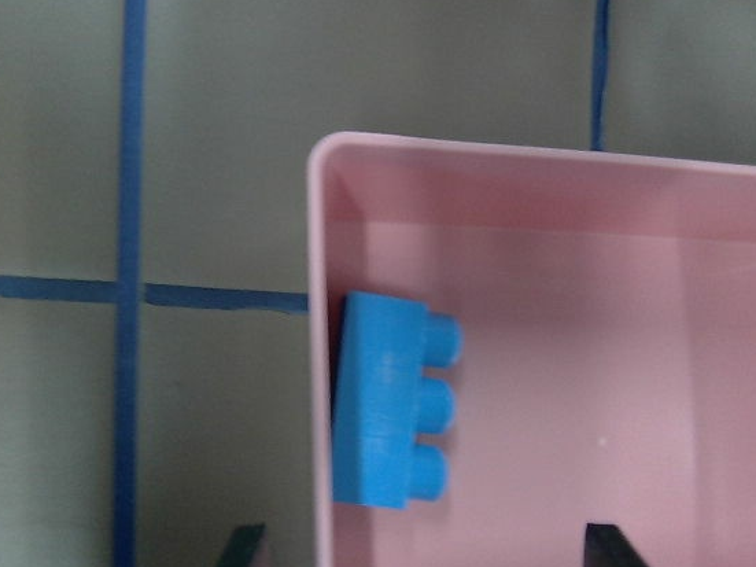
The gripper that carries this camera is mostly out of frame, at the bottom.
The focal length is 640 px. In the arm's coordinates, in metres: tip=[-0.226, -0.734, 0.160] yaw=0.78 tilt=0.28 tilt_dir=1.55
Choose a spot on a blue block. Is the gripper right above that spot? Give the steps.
Blue block: at (387, 405)
Where the gripper would land: (354, 466)
Gap right in the picture ≈ 0.015 m
Gap up in the picture ≈ 0.027 m
Picture right, in the arm's axes = (cos(yaw), sin(yaw)) = (cos(0.78), sin(0.78)) = (0.711, 0.703)
Picture up, in the arm's axes = (-sin(yaw), cos(yaw)) = (-0.703, 0.711)
Move = gap right * picture right + gap up * picture up = 0.015 * (0.711, 0.703) + 0.027 * (-0.703, 0.711) = (-0.008, 0.030) m
Goal = tip + move = (-0.226, -0.734) + (-0.008, 0.030) = (-0.234, -0.704) m
Distance to move = sqrt((-0.008)^2 + 0.030^2) = 0.031 m
Lined up (within 0.02 m)? 0.031 >= 0.02, so no
